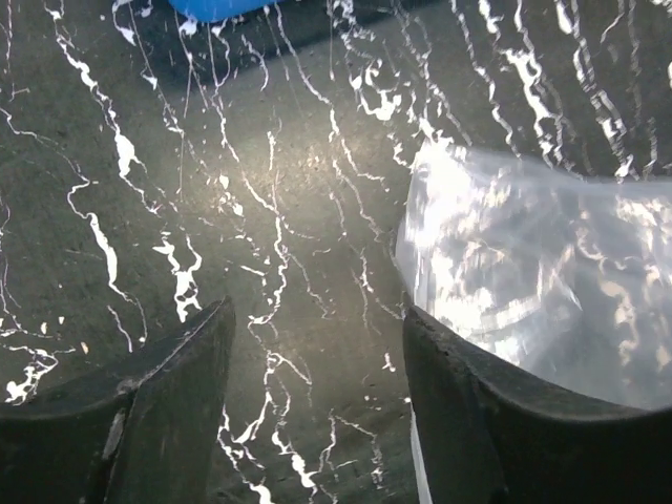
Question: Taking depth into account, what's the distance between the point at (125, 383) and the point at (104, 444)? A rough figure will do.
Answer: 2 cm

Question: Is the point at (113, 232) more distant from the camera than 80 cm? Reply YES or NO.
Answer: NO

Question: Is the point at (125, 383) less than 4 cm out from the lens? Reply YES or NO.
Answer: NO

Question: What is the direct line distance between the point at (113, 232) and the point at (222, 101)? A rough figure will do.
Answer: 12 cm

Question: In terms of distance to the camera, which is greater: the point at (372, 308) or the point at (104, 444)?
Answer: The point at (372, 308)

